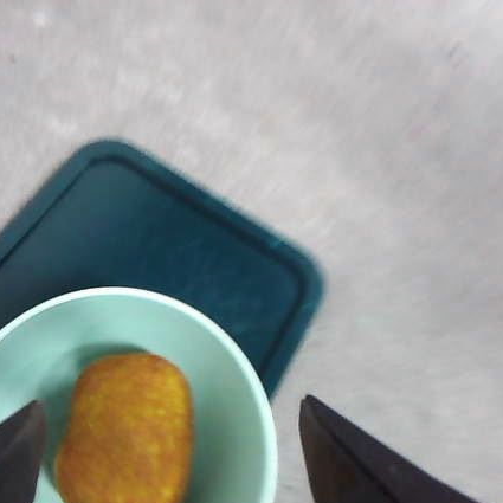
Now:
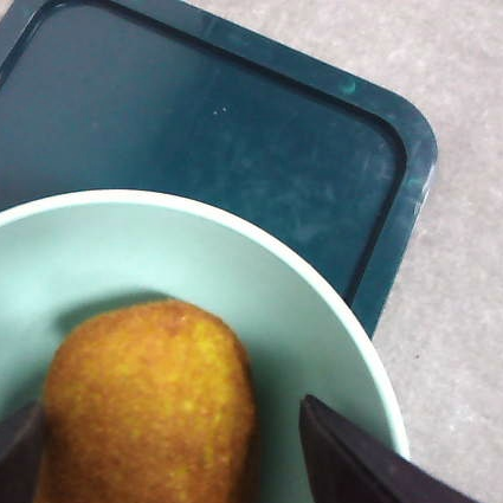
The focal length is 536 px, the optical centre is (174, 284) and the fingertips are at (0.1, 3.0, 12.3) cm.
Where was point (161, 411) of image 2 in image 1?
[146, 414]
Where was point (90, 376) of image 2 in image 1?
[105, 391]
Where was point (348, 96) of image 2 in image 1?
[274, 248]
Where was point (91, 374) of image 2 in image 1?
[106, 389]
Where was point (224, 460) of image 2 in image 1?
[179, 444]
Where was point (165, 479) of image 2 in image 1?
[145, 451]
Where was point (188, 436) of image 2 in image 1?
[160, 429]
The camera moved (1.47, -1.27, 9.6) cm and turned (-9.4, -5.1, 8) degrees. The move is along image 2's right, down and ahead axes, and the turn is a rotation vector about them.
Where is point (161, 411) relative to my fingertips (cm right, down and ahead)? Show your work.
Same point in image 1: (146, 414)
Lens distortion: small
Corrected for the turn = (146, 414) rotated by (9.4, 5.1, -8) degrees = (206, 323)
Disparity in y = 323 - 411 = -88 px
Pixels from centre = 323 - 284 = 39 px
Depth = (focal length * move down - pixels from centre * move ahead) / disparity = (536 * (-1.27) - 39 * 9.6) / (-88) = (-680.72 - 374.4) / (-88) = -1055.12 / (-88) = 12.0 cm
Right of the camera = (x - centre x) * depth / focal length = (161 - 174) * 12.0 / 536 = -0.3 cm
Down from the camera = (y - centre y) * depth / focal length = (411 - 284) * 12.0 / 536 = 2.8 cm
From the fingertips = (right, down, depth) - fingertips = (-0.3, 2.8, 12.0) - (0.1, 3.0, 12.3) = (-0.4, -0.2, -0.3) cm
Between the fingers? yes
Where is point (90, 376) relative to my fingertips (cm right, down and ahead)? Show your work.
Same point in image 1: (105, 391)
Lens distortion: small
Corrected for the turn = (105, 391) rotated by (9.4, 5.1, -8) degrees = (163, 307)
Disparity in x = 163 - 90 = 73 px
Pixels from centre = 163 - 174 = -11 px
Depth = (focal length * move right - pixels from centre * move ahead) / disparity = (536 * 1.47 - (-11) * 9.6) / 73 = (787.92 - (-105.6)) / 73 = 893.52 / 73 = 12.2 cm
Right of the camera = (x - centre x) * depth / focal length = (90 - 174) * 12.2 / 536 = -1.9 cm
Down from the camera = (y - centre y) * depth / focal length = (376 - 284) * 12.2 / 536 = 2.1 cm
From the fingertips = (right, down, depth) - fingertips = (-1.9, 2.1, 12.2) - (0.1, 3.0, 12.3) = (-2.0, -0.9, -0.1) cm
Between the fingers? maybe
